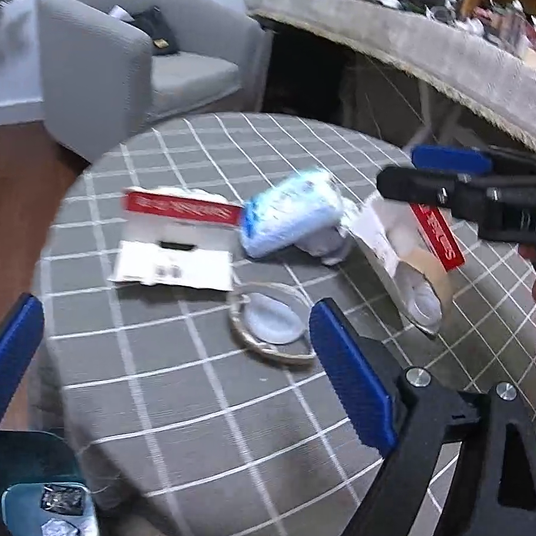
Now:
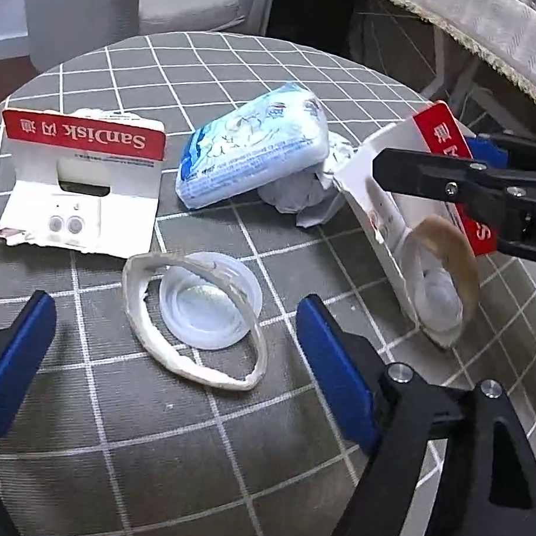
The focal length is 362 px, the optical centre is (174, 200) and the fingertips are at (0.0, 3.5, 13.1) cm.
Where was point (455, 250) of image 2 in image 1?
[433, 269]
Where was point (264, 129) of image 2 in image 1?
[301, 200]
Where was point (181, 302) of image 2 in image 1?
[260, 316]
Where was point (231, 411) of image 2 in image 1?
[301, 380]
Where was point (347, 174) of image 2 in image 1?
[357, 226]
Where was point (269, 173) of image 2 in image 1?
[306, 230]
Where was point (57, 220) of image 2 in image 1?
[162, 269]
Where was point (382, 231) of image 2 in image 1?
[381, 260]
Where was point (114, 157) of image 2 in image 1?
[205, 223]
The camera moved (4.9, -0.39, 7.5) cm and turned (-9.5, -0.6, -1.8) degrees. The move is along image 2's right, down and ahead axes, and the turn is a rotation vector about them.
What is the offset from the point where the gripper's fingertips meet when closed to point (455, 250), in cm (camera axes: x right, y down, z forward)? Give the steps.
In image 1: (433, 269)
Lens distortion: too large to triangulate
Estimated depth: about 11.5 cm
Right of the camera: about 11.6 cm
Down from the camera: about 2.1 cm
From the fingertips = (right, down, depth) - fingertips = (11.6, 2.1, 11.5) - (0.0, 3.5, 13.1) = (11.6, -1.4, -1.6) cm
Between the fingers? no
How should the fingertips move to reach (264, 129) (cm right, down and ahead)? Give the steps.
In image 1: (301, 200)
Lens distortion: too large to triangulate
Estimated depth: about 15.2 cm
Right of the camera: about 3.9 cm
Down from the camera: about -3.1 cm
From the fingertips = (right, down, depth) - fingertips = (3.9, -3.1, 15.2) - (0.0, 3.5, 13.1) = (3.9, -6.6, 2.1) cm
Between the fingers? no
